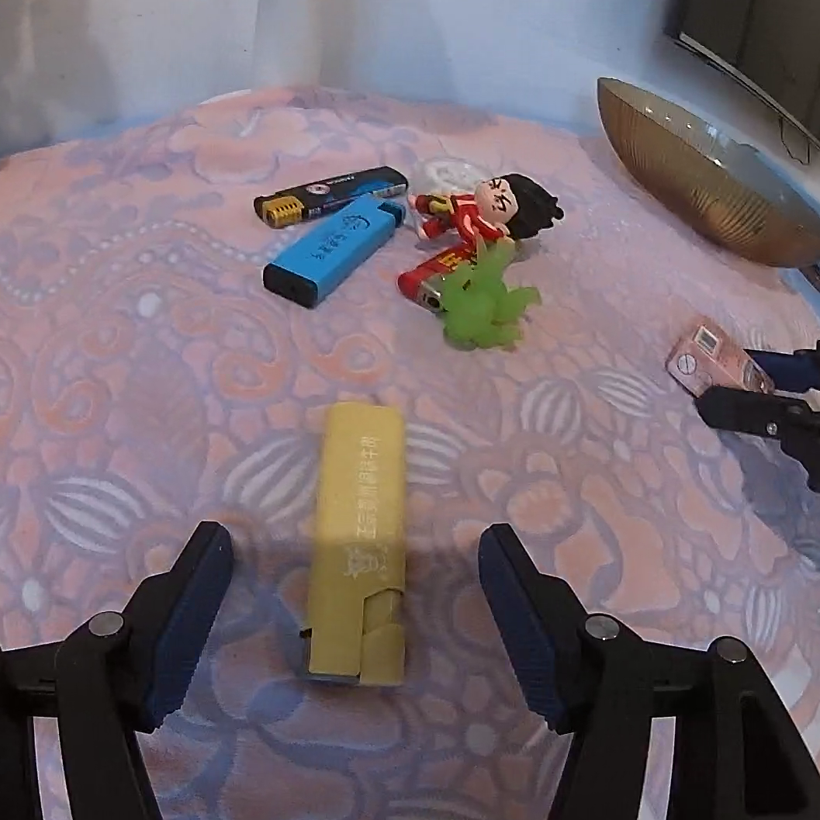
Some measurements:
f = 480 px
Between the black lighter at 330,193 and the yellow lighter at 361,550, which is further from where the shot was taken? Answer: It's the black lighter.
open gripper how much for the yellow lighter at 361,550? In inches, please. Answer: It measures about 0.9 inches.
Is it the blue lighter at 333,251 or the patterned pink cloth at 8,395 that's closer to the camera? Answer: The closer one is the patterned pink cloth.
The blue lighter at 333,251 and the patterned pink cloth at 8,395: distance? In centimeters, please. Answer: About 13.6 centimeters, straight-line.
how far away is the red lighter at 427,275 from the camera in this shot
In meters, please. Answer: That's 0.184 meters.
